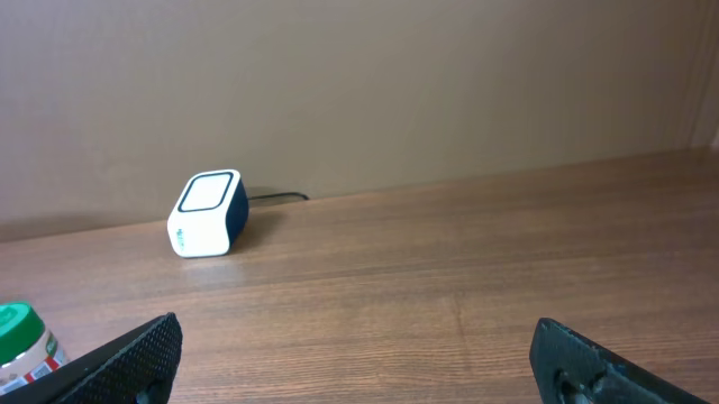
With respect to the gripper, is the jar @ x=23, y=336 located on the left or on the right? It's left for the jar @ x=23, y=336.
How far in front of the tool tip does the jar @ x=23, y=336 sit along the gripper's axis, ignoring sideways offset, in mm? I'd say 155 millimetres.
